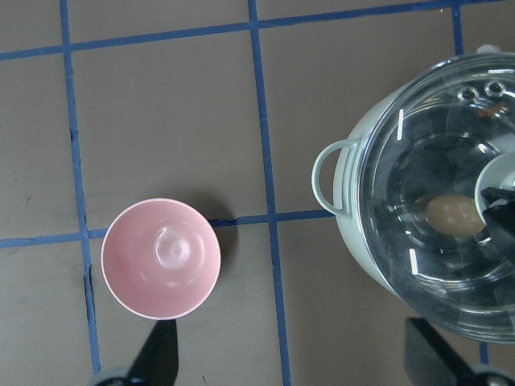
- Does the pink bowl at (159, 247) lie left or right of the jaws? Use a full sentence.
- The side of the gripper that the pink bowl at (159, 247) is on is the left.
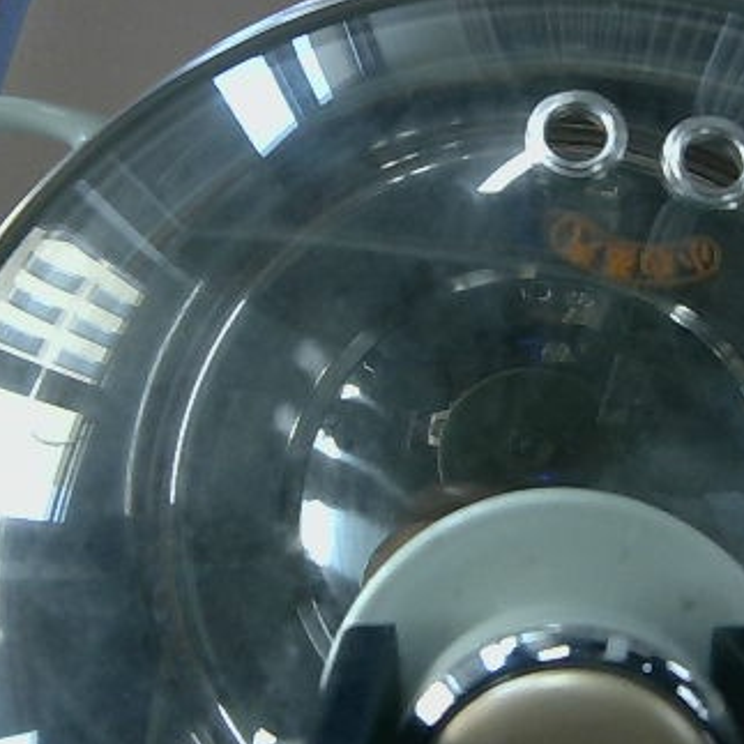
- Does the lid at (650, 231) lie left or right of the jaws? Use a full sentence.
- The side of the gripper that the lid at (650, 231) is on is the right.
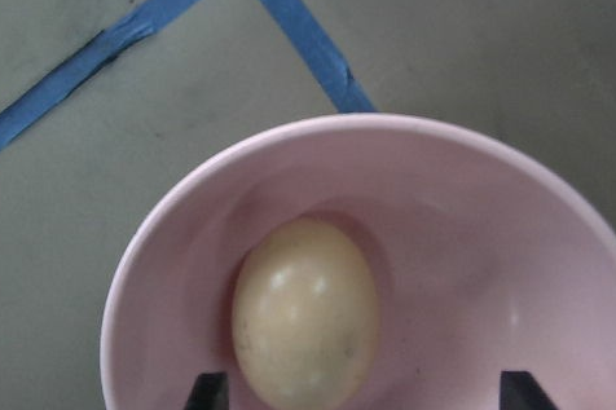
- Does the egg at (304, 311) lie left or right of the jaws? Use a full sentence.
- The side of the gripper that the egg at (304, 311) is on is the left.
